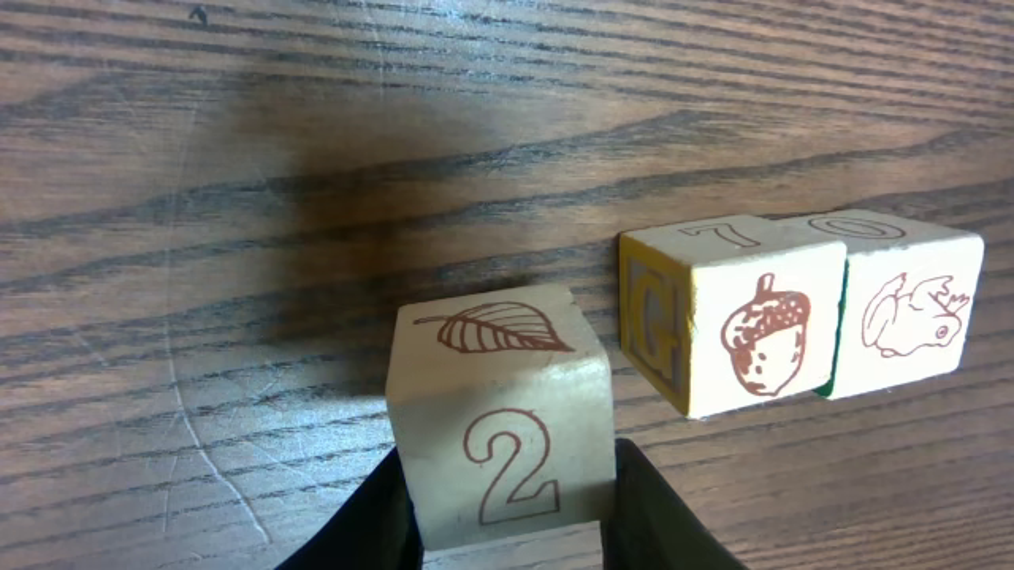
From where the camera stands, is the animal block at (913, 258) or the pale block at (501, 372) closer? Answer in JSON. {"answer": "pale block"}
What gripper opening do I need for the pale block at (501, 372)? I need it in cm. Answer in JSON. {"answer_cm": 3.2}
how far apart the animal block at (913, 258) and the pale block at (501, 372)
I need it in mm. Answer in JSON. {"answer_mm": 79}
